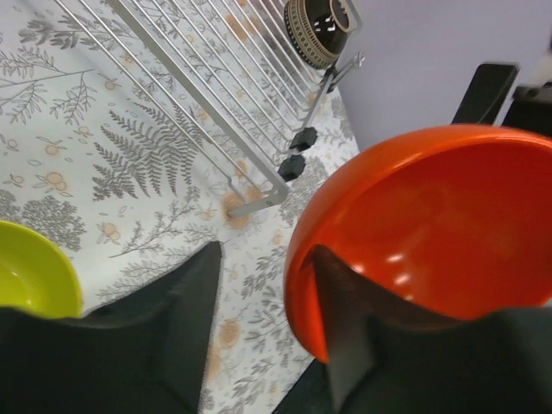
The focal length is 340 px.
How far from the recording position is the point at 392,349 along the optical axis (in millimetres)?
56

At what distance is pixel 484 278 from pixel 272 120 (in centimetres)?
38.8

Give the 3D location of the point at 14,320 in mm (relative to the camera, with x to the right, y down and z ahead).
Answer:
(-26, 11, 34)

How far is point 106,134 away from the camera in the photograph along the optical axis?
1.022 ft

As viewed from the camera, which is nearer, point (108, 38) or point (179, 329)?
point (179, 329)

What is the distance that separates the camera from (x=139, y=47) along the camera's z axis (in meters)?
0.354

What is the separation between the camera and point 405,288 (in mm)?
162

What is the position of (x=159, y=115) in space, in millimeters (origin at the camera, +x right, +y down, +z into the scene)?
(-116, -101, 357)

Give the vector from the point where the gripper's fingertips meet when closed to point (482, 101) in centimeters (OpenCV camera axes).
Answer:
(12.9, -8.3, 5.1)

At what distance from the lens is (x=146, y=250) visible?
0.320 metres

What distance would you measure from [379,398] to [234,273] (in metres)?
0.332

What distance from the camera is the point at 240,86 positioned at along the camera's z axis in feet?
1.499

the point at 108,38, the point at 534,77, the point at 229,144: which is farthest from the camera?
the point at 534,77

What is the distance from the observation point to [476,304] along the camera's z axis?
151mm

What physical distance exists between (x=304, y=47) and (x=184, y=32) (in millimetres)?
173

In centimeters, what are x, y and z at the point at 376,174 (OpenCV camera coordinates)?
(3.1, -1.0, 9.8)

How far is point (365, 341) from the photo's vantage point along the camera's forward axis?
0.070 meters

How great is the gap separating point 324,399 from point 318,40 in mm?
503

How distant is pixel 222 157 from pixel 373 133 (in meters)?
0.409

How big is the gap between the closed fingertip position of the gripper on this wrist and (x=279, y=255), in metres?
0.309

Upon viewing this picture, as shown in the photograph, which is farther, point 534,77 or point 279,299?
point 534,77

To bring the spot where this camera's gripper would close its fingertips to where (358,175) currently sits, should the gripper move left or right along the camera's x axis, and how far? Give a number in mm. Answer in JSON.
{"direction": "right", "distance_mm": 28}

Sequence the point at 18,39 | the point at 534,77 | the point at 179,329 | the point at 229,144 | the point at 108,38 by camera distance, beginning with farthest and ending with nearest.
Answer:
the point at 534,77 > the point at 229,144 > the point at 108,38 > the point at 18,39 > the point at 179,329

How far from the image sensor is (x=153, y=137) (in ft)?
1.138

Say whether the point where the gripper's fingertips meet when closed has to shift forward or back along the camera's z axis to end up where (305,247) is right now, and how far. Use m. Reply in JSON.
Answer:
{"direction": "back", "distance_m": 0.039}

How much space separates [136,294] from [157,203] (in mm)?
262

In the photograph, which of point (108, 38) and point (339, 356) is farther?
point (108, 38)
